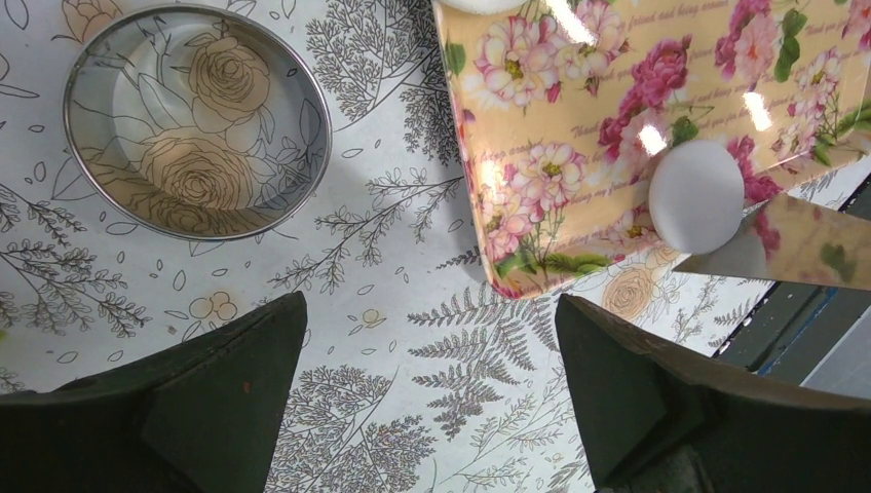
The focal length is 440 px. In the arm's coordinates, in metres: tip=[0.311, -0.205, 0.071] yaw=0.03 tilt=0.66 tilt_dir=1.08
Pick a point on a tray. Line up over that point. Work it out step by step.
Tray: pixel (584, 92)
Going straight down, the gripper lands at: (386, 254)
Gap right in the picture ≈ 0.096 m
Gap up in the picture ≈ 0.071 m
Picture right, in the arm's axes = (cos(yaw), sin(yaw)) = (cos(0.03), sin(0.03)) = (1.000, 0.030)
Picture up, in the arm's axes = (-sin(yaw), cos(yaw)) = (-0.030, 1.000)
Move = gap right * picture right + gap up * picture up = 0.096 * (1.000, 0.030) + 0.071 * (-0.030, 1.000) = (0.094, 0.074) m
New position = tip + move = (0.311, -0.205) + (0.094, 0.074) = (0.405, -0.131) m
Length of the move = sqrt(0.094^2 + 0.074^2) = 0.120 m
Lined up to begin with (within 0.02 m)? 0.120 >= 0.02, so no
